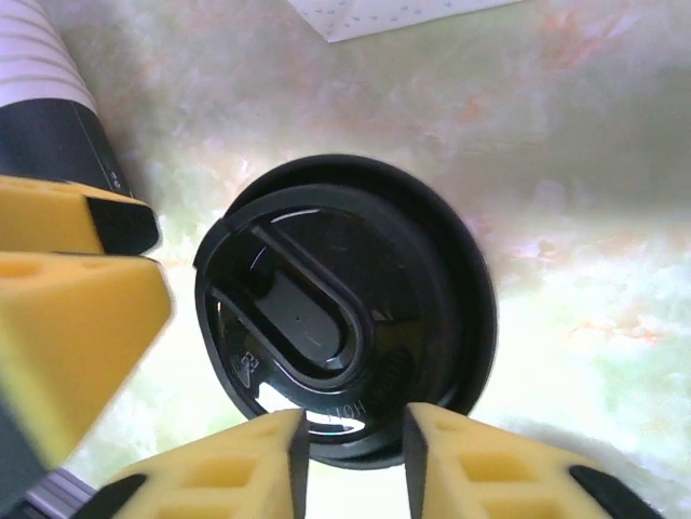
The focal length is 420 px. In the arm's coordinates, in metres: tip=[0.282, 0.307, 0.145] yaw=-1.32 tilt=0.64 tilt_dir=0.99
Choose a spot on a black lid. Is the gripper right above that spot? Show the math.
Black lid: pixel (347, 302)
Going straight down, the gripper lands at: (368, 416)
Gap right in the picture ≈ -0.003 m
Gap up in the picture ≈ 0.026 m
Picture right, in the arm's axes = (cos(yaw), sin(yaw)) = (cos(-1.32), sin(-1.32)) = (0.248, -0.969)
Picture up, in the arm's axes = (-sin(yaw), cos(yaw)) = (0.969, 0.248)
Move = gap right × picture right + gap up × picture up = -0.003 × (0.248, -0.969) + 0.026 × (0.969, 0.248) = (0.024, 0.009) m
Goal = tip + move = (0.282, 0.307) + (0.024, 0.009) = (0.306, 0.316) m
Length of the move = √(0.024² + 0.009²) = 0.026 m
Lined up (within 0.02 m)? 0.026 ≥ 0.02, so no
